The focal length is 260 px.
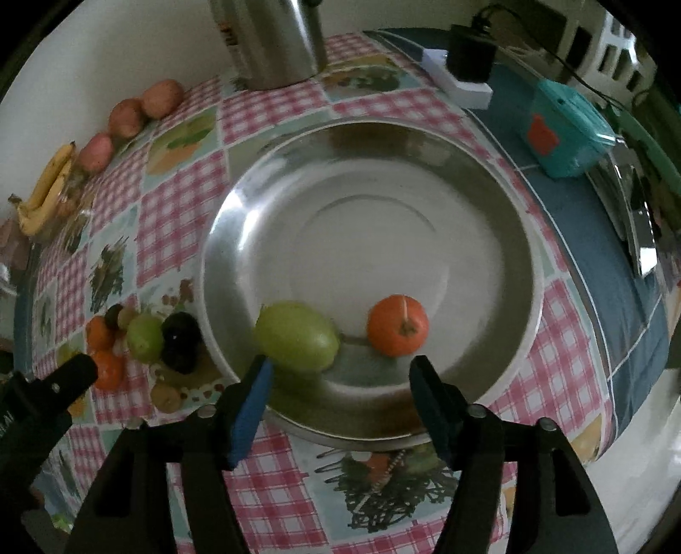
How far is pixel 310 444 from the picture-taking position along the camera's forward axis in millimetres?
152

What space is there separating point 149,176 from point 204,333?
0.248 metres

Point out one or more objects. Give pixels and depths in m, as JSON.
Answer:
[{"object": "round stainless-steel bowl", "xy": [502, 239], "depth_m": 0.157}, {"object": "stalk", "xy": [408, 330], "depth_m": 0.137}]

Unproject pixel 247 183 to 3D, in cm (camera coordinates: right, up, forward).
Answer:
(-7.0, 8.4, 17.9)

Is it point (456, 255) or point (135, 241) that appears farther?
point (135, 241)

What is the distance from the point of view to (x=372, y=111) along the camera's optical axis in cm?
22.0

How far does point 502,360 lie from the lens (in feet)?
0.422

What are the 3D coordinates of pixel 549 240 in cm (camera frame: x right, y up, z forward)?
(18.2, 4.5, 16.8)

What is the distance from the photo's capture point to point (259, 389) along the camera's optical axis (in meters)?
0.094

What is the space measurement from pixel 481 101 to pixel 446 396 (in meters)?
0.305

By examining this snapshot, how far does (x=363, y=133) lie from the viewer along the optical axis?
0.599 feet

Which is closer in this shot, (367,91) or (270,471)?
(270,471)

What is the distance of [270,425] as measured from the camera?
0.523 feet

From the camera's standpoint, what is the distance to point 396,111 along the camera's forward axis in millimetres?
217

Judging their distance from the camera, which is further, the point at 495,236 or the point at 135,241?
the point at 135,241

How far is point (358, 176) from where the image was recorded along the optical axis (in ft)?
0.648

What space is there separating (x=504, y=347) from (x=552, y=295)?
0.080m

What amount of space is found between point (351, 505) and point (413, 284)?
160 millimetres
